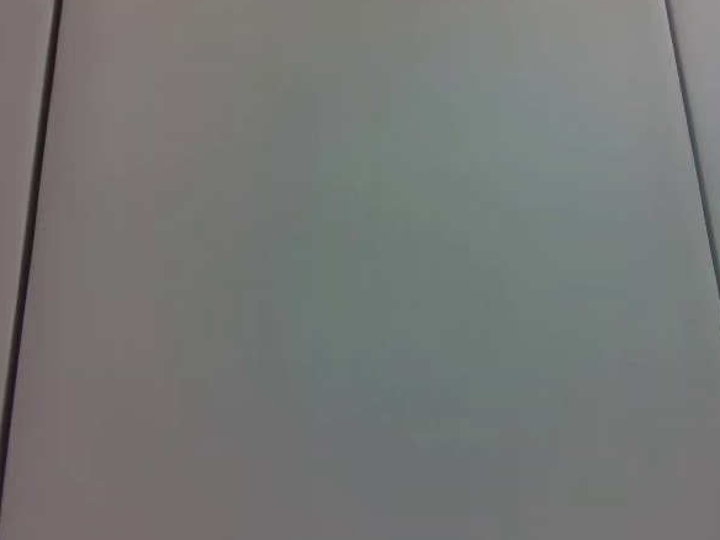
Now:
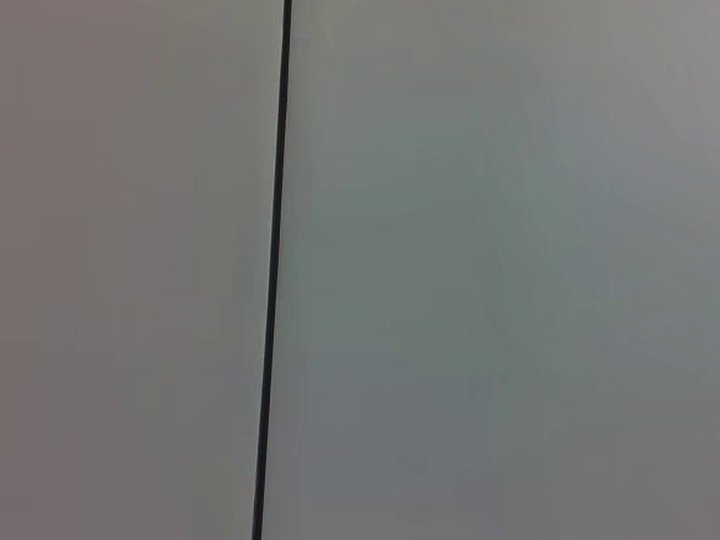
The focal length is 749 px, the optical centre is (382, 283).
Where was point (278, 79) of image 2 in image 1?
[43, 60]
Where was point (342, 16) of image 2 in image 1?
[119, 2]
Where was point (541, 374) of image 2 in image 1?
[306, 372]
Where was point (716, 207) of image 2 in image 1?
[474, 219]
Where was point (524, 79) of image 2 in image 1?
[304, 85]
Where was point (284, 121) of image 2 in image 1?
[48, 105]
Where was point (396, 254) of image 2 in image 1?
[164, 250]
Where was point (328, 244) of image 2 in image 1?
[90, 237]
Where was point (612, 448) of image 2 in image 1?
[368, 443]
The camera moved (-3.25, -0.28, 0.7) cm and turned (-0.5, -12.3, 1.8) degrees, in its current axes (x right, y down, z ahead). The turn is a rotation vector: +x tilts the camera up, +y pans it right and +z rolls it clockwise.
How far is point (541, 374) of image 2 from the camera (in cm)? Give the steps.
Same point in image 1: (306, 372)
Lens distortion: small
With the camera's turn undone = (306, 372) rotated by (0.5, 12.3, -1.8) degrees = (470, 365)
Parallax in x = 470 - 541 = -71 px
Pixels from centre = 470 - 382 = 88 px
Depth = (focal length * move right - pixels from centre * move ahead) / parallax = (749 * (-3.25) - 88 * 0.7) / (-71) = (-2434.25 - 61.6) / (-71) = -2495.85 / (-71) = 35.2 cm
